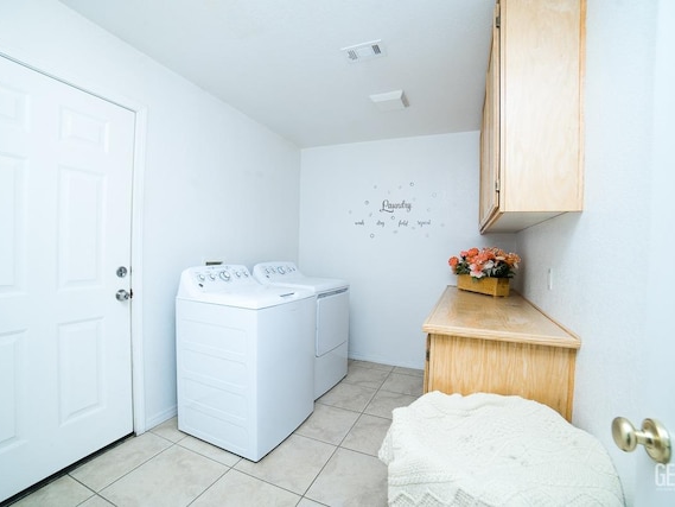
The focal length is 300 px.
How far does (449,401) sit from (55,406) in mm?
1828

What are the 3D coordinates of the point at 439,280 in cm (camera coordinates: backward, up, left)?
(-297, -27, -99)

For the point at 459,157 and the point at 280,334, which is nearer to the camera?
the point at 280,334

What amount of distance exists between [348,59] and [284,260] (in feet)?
6.52

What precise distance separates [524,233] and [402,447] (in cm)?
203

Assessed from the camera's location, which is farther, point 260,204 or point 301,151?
point 301,151

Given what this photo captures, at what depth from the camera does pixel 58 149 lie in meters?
1.47

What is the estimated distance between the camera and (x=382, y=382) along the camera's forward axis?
2702 mm

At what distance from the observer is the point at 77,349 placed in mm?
1555

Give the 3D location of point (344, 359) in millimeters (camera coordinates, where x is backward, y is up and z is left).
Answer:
(-2797, -974, -65)

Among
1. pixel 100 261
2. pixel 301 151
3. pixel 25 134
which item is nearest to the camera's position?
pixel 25 134

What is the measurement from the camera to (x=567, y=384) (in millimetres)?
1140

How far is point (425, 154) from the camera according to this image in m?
3.01

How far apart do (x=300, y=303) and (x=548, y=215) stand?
1422 mm

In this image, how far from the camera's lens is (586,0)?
107cm

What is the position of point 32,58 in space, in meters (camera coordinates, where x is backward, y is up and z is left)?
(-1.36, 0.88, 1.38)

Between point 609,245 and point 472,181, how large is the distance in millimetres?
2126

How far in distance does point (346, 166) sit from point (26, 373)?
288 centimetres

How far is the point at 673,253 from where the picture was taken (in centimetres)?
46

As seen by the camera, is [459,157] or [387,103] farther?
[459,157]

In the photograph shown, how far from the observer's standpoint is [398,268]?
3.12 m

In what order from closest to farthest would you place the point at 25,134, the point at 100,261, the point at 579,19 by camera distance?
the point at 579,19 < the point at 25,134 < the point at 100,261

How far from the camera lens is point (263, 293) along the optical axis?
193cm
